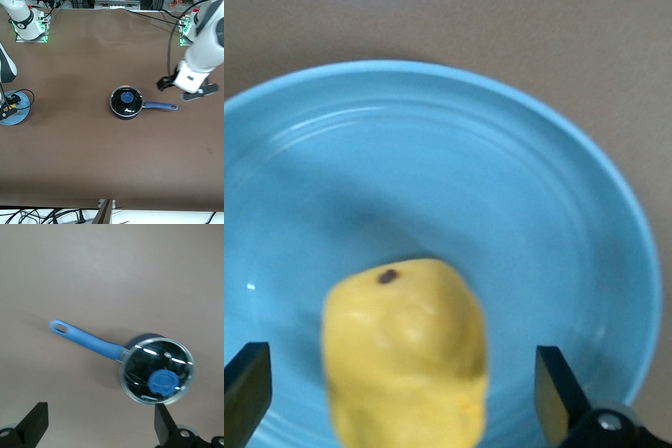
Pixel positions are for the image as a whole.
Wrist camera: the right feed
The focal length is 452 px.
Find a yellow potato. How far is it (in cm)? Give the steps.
Position in the image: (406, 359)
Edges: (323, 363), (487, 363)
Span in the image = 487 − 323 = 164 px
Actual span ≈ 5.6 cm
Distance from the camera = focal length × actual span ÷ span in the image = 452 × 5.6 ÷ 164 = 15.4 cm
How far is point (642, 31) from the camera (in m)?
0.15
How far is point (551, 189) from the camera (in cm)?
16.5
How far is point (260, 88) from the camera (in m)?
0.14
